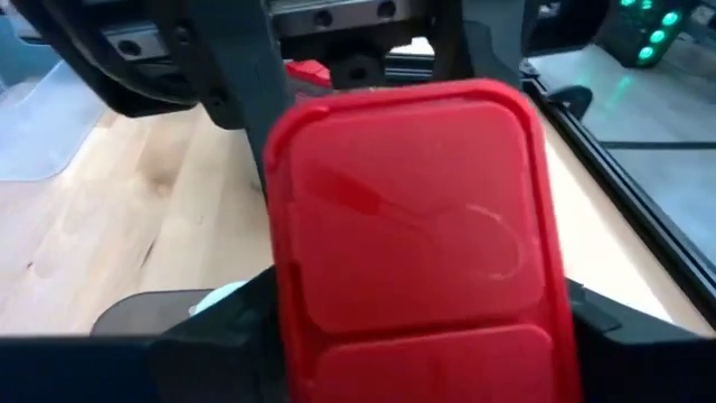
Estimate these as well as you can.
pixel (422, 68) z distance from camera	22 inches
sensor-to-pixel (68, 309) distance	11 inches
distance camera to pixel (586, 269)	13 inches
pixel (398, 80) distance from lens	21 inches
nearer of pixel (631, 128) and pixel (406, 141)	Pixel (406, 141)
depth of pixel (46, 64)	19 inches
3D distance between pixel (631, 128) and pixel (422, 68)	90 inches
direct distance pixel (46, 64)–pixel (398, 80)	19 inches
